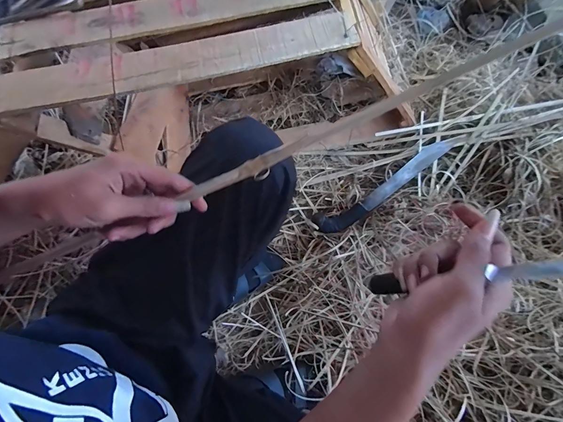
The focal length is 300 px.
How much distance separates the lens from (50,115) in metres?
0.54

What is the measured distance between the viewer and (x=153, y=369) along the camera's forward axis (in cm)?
36.5

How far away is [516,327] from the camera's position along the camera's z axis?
1.821 feet

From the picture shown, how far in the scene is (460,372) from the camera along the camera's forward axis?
0.56 meters

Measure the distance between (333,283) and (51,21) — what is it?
724 millimetres

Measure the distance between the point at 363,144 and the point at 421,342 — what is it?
2.034 feet

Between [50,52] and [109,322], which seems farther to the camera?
[50,52]

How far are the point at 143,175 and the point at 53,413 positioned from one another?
0.19 meters

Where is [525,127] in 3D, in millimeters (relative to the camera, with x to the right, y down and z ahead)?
(576, -196, 707)

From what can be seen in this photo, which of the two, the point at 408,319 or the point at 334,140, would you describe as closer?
the point at 408,319

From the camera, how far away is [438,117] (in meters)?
0.74

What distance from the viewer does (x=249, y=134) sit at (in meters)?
0.36

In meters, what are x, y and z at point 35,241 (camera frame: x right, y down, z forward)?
(-0.571, 0.072, 0.693)

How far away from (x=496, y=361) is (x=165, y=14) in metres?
0.85

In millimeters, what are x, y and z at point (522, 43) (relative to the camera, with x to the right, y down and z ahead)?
(613, -427, 760)

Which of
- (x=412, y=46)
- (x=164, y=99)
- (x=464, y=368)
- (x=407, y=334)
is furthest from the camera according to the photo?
(x=412, y=46)

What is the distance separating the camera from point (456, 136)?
0.73 metres

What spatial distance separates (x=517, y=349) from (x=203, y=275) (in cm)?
57.4

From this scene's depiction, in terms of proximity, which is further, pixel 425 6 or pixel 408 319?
pixel 425 6

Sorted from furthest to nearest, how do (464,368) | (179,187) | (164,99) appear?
(164,99), (464,368), (179,187)

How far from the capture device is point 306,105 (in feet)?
2.52

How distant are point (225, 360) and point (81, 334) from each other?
0.35 m

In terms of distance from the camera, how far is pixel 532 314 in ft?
1.79
